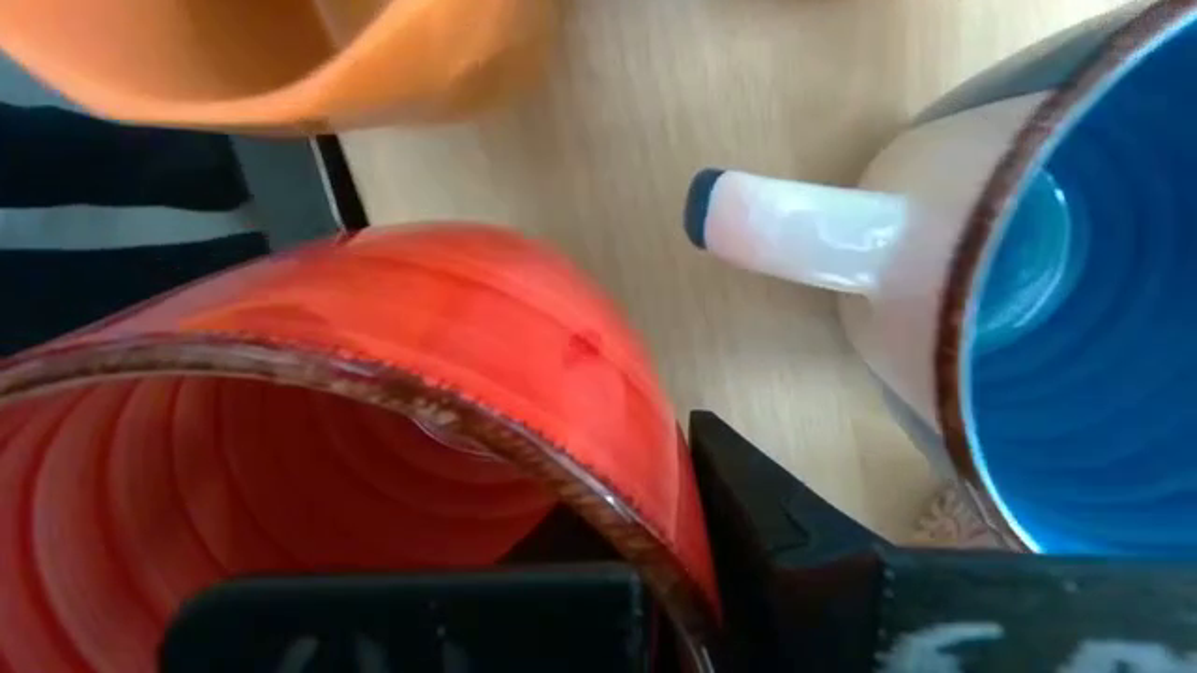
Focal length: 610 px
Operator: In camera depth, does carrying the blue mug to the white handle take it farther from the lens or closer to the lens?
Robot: Closer
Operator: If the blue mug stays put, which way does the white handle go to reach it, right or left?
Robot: Right
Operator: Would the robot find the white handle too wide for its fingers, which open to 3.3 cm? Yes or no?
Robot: No
